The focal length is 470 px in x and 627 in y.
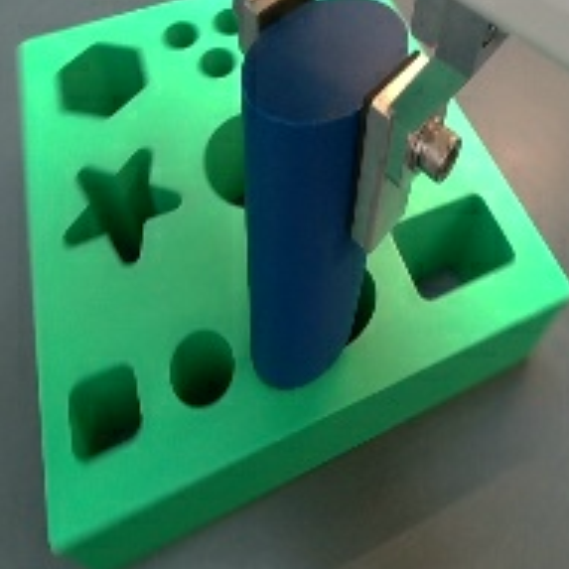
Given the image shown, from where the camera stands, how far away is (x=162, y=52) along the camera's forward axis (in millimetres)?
279

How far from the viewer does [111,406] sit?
21.2cm

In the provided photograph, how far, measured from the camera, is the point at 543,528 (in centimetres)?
21.5

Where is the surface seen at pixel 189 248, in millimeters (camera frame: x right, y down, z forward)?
(-44, -13, 219)

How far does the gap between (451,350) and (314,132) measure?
0.120 meters

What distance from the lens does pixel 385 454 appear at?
229mm

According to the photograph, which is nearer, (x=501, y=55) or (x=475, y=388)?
(x=475, y=388)

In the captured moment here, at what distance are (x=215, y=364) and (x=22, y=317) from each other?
0.398 ft

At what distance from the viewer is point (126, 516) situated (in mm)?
172

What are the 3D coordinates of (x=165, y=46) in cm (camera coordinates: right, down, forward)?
(-7.2, -10.9, 28.1)

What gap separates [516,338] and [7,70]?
1.214 ft

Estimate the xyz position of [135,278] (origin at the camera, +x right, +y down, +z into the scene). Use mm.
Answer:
(-67, -2, 212)

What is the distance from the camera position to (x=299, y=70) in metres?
0.117

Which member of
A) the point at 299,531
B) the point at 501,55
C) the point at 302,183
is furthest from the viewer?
the point at 501,55

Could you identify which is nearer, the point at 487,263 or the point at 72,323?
the point at 72,323

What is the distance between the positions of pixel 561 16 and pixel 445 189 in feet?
0.596

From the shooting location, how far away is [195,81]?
0.879ft

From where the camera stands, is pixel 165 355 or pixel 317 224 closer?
pixel 317 224

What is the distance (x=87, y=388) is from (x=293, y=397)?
0.086m

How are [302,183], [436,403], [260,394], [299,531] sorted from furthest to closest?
[436,403] > [299,531] > [260,394] > [302,183]

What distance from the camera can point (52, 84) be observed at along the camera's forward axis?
0.266 metres

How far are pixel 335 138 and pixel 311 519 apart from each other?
151 mm

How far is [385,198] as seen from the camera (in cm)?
12.2
